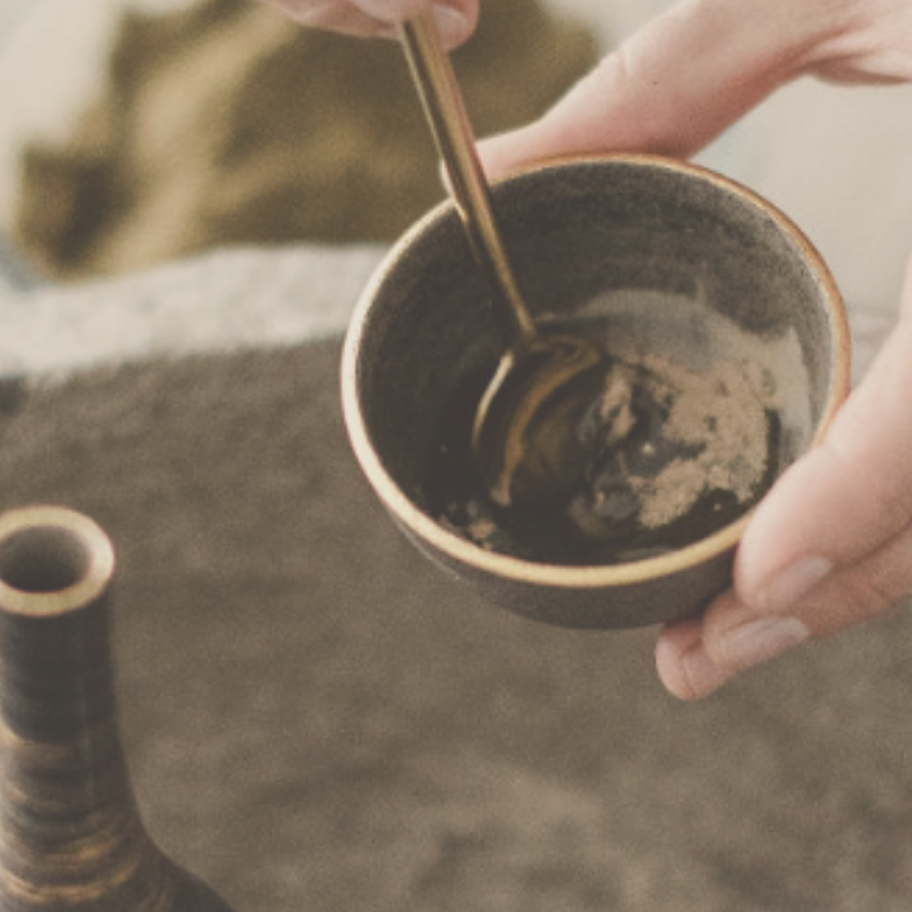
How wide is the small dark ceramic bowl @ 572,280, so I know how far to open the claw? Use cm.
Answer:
Looks like 7.6 cm.
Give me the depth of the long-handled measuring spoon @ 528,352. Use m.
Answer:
Roughly 0.480 m from the viewpoint.
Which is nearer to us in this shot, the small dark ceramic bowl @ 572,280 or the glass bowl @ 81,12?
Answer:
the small dark ceramic bowl
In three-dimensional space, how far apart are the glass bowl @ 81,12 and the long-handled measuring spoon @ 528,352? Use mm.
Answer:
Close to 225 mm.
